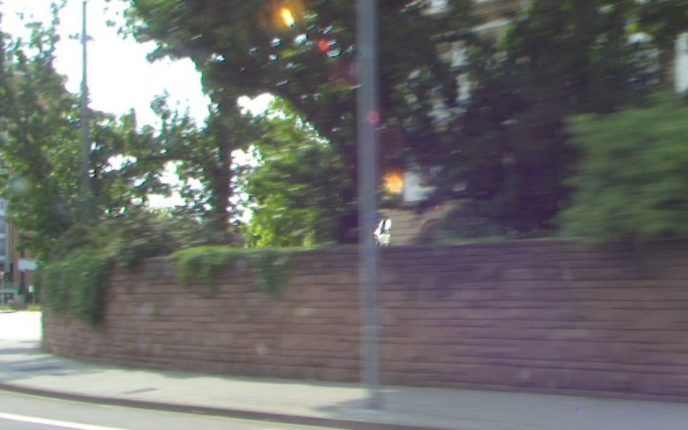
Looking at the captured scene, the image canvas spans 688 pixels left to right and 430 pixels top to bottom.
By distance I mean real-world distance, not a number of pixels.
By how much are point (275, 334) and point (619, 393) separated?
7.17 meters

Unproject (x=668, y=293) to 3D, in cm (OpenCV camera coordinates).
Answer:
(458, 103, 1039)

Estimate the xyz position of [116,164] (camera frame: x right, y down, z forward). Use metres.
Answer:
(-9.49, -1.97, 36.41)

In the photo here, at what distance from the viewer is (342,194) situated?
17.6 metres

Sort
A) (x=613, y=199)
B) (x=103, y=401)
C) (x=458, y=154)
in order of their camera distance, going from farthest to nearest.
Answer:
1. (x=458, y=154)
2. (x=103, y=401)
3. (x=613, y=199)

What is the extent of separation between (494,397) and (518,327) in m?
1.14

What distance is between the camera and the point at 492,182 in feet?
47.2

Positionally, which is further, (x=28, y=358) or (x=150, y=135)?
(x=150, y=135)

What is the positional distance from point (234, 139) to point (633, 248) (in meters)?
24.6

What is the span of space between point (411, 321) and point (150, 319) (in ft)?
24.5

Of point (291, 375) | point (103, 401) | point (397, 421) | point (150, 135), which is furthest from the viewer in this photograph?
point (150, 135)

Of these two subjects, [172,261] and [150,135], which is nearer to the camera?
[172,261]

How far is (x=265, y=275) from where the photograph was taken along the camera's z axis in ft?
51.3

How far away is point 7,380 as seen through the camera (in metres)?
17.3

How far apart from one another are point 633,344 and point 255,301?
26.1ft

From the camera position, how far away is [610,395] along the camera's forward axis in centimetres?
1080

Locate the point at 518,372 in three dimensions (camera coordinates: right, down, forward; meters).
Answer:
(2.73, 2.39, 11.95)

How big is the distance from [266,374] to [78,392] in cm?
324

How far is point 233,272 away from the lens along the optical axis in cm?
1653

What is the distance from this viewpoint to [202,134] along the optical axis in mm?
34451

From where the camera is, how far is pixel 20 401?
564 inches

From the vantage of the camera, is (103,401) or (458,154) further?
(458,154)

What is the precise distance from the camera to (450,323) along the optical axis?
506 inches
